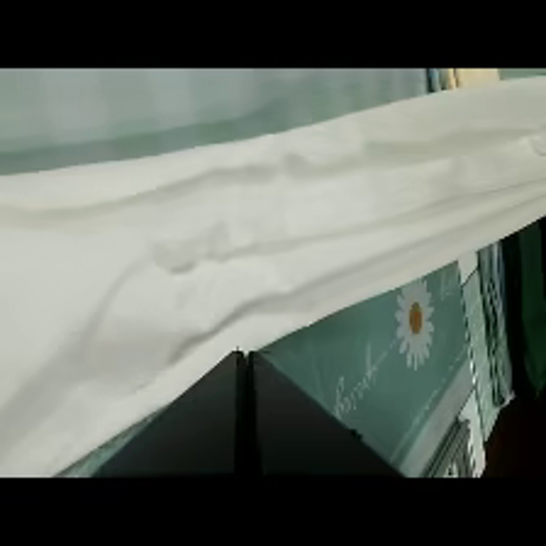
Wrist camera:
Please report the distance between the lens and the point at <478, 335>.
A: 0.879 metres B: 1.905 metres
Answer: A
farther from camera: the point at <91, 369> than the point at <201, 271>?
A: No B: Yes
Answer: A
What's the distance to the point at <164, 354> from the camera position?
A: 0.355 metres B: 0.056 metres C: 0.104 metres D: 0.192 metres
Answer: A
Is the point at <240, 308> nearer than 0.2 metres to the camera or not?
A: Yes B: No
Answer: B
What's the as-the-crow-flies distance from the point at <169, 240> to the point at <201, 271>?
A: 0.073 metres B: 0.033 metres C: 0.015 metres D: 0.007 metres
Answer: B
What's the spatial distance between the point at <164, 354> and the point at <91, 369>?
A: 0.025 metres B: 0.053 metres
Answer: B
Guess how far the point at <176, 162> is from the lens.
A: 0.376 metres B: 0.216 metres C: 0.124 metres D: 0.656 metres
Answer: A
